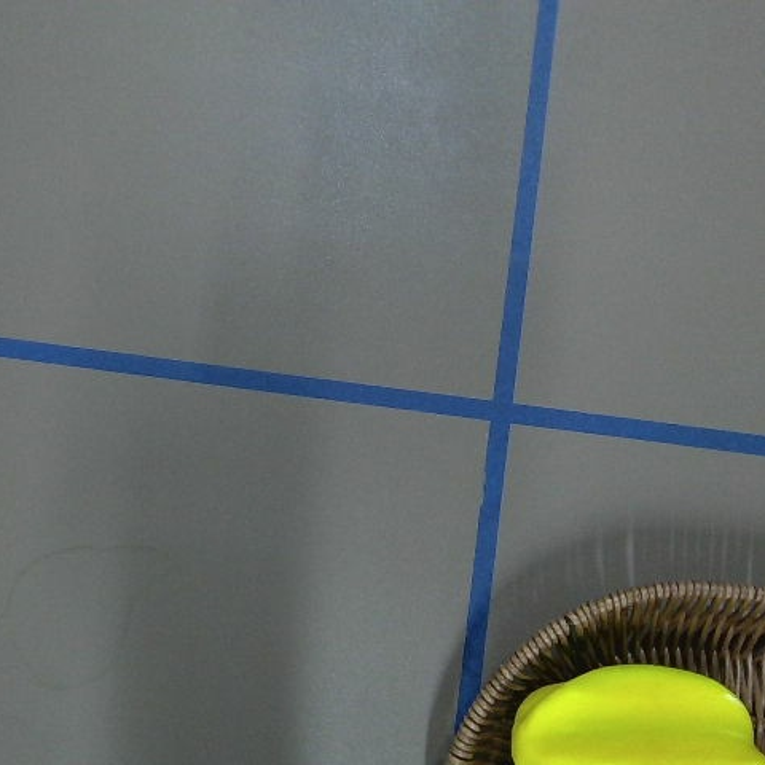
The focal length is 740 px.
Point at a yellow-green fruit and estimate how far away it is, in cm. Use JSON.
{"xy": [628, 722], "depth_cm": 29.5}
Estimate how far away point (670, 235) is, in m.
0.375
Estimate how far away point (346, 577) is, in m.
0.364
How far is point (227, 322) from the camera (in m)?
0.376
